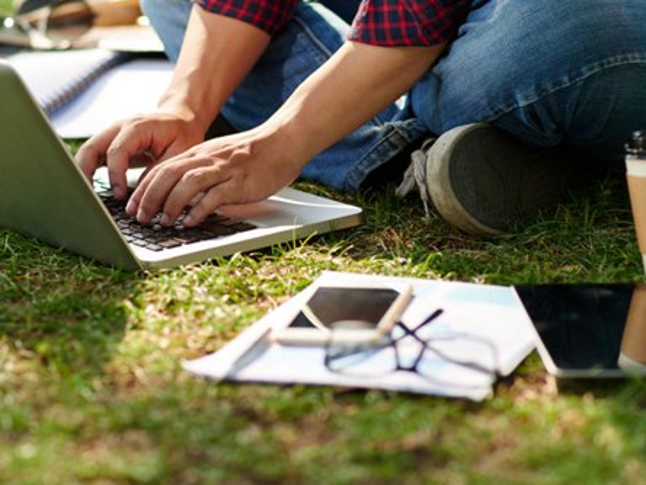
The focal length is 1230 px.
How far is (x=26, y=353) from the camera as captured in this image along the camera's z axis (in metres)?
1.54

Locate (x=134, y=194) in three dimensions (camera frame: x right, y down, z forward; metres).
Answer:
(-0.28, -0.07, 1.82)

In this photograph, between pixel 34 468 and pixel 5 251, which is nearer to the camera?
pixel 34 468

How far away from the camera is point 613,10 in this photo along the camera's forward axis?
73.1 inches

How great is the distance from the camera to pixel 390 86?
189cm

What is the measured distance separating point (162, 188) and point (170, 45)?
2.68 feet

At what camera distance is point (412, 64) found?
1.91m

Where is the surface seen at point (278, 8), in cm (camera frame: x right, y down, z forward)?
(-8, -43, 225)

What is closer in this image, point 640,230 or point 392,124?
point 640,230

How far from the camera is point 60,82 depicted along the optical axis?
8.89 feet

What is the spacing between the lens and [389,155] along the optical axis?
2.09m

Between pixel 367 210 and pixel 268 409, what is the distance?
76cm

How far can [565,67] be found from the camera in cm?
185

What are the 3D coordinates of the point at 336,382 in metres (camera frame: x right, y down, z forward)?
(0.02, 0.16, 1.41)

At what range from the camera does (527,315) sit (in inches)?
61.0

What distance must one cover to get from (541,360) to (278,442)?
1.19 feet

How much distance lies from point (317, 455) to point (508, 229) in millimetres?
791

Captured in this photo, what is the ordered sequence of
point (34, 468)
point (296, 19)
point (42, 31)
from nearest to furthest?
point (34, 468) → point (296, 19) → point (42, 31)

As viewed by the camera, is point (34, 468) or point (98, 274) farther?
point (98, 274)

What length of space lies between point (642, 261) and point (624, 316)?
0.29 meters

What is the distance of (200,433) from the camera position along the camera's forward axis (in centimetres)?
132

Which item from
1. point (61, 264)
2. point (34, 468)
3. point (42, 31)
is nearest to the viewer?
point (34, 468)

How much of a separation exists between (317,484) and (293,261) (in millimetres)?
650
